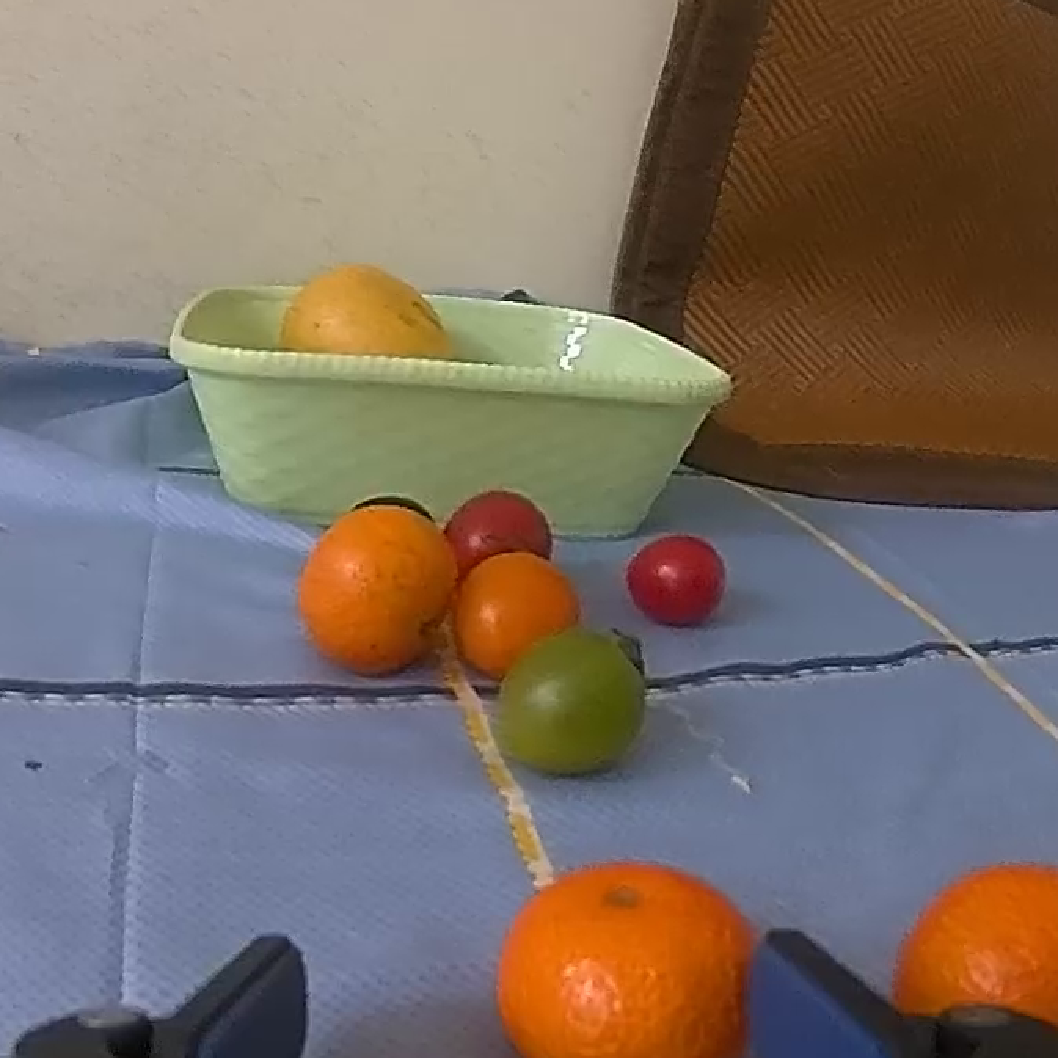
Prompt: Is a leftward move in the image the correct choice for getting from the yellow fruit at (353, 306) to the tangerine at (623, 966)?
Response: no

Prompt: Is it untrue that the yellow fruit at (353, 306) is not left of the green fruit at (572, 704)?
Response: yes

